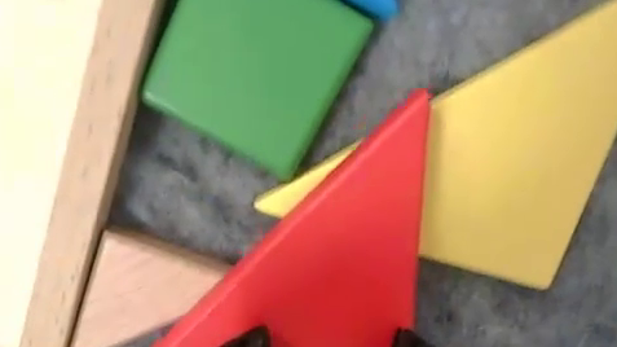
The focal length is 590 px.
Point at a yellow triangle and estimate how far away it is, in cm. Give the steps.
Pixel: (524, 163)
Opposite edges: (474, 78), (614, 139)
Size in the image = √((614 - 474)² + (139 - 78)²) = 153 px
Physical size ≈ 3.3 cm
Depth = focal length × physical size / size in the image = 590 × 3.3 / 153 = 12.7 cm
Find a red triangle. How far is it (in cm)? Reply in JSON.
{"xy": [336, 255], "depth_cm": 12.4}
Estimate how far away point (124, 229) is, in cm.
13.3
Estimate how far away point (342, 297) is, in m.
0.128
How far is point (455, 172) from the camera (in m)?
0.127
